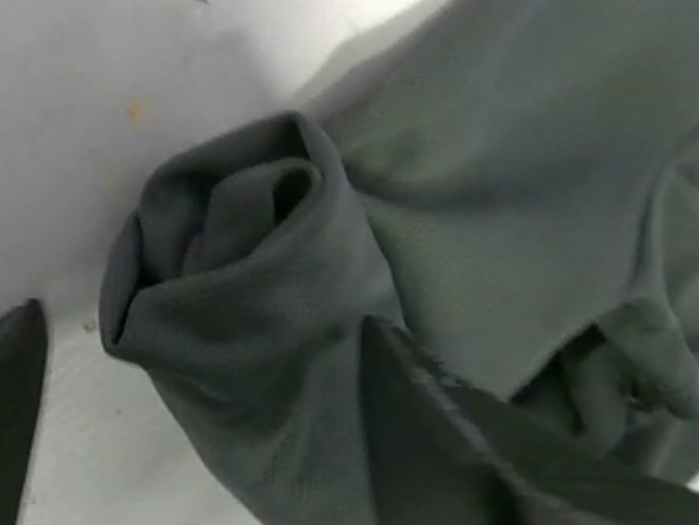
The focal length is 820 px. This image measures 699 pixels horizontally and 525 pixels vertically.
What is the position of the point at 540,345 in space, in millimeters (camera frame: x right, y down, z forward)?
(45, 20, 205)

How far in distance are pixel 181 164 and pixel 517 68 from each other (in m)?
0.08

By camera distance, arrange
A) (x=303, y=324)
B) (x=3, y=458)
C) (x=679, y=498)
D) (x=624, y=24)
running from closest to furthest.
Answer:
(x=679, y=498) → (x=3, y=458) → (x=303, y=324) → (x=624, y=24)

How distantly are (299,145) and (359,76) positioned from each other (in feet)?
0.07

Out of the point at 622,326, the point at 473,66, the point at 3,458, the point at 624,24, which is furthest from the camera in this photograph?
the point at 622,326

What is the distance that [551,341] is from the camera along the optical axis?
207 millimetres

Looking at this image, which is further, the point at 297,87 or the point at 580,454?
the point at 297,87

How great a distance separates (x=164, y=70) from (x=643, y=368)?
158 mm

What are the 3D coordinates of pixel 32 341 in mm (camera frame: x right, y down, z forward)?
(-54, 14, 135)

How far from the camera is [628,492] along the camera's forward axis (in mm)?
78

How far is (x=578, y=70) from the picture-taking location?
0.20 metres

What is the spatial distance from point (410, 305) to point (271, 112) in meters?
0.05

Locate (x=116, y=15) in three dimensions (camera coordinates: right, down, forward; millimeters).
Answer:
(-39, -41, 131)

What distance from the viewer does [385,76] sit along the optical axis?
0.558 ft

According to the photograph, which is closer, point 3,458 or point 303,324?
point 3,458

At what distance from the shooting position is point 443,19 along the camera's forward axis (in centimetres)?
17.4

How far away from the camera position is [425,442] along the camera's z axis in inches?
4.08

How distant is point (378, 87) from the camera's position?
0.17 metres

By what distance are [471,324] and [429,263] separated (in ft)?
0.06

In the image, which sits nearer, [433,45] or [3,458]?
[3,458]

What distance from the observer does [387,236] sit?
17.3 cm

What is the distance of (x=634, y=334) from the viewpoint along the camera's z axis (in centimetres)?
22.9

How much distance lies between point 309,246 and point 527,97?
70 millimetres
